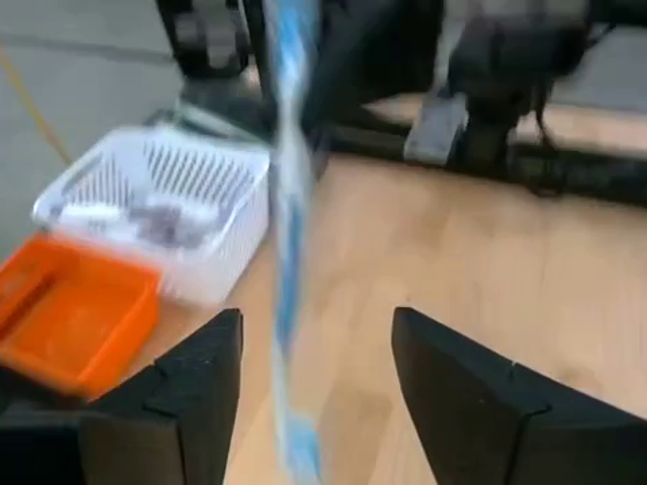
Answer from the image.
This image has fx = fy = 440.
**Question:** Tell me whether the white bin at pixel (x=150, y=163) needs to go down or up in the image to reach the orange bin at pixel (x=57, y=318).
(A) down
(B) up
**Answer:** A

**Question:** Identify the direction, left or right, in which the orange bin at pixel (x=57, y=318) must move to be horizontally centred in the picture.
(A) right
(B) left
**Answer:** A

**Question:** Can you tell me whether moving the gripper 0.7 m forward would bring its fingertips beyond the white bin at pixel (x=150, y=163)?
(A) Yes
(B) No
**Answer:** A

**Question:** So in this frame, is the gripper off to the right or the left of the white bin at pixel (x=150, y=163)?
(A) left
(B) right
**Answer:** B

